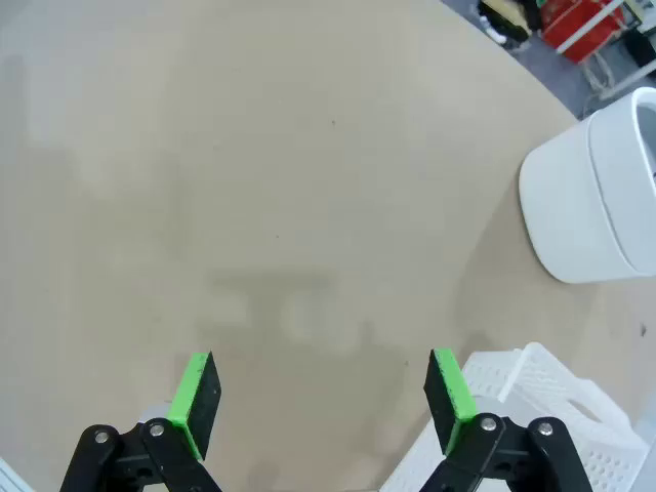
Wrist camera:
Seen from the camera, which is farther off, the point at [79, 347] or the point at [489, 82]? Answer in a sentence.
Comparing the point at [79, 347] with the point at [489, 82], the object at greater depth is the point at [489, 82].

Seen from the camera, which is farther off, the point at [536, 27] or the point at [226, 235]? Answer in a sentence.
Comparing the point at [536, 27] with the point at [226, 235], the object at greater depth is the point at [536, 27].

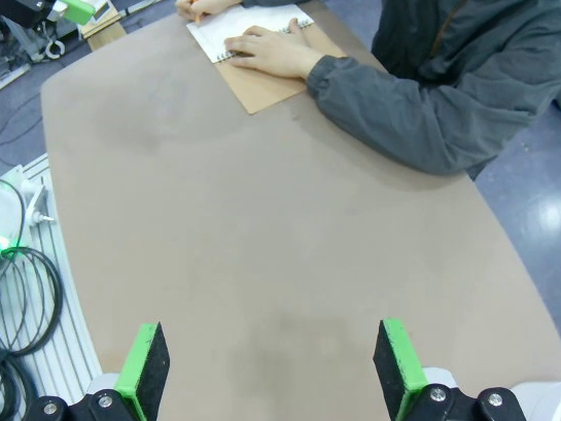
Seen from the camera, which is farther off, the point at [209, 321] or the point at [64, 177]? Answer in a sentence.
Comparing the point at [209, 321] with the point at [64, 177], the object at greater depth is the point at [64, 177].

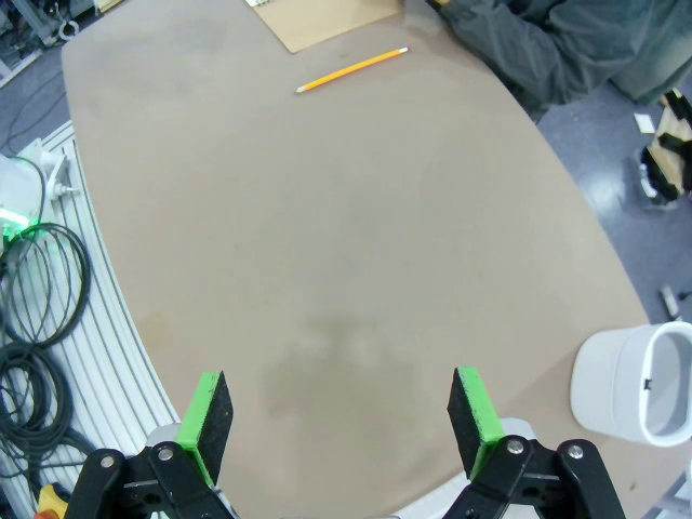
Seen from the camera, which is farther off, the point at [330, 343] or the point at [650, 265]? Answer in a sentence.
Comparing the point at [330, 343] with the point at [650, 265], the object at greater depth is the point at [650, 265].

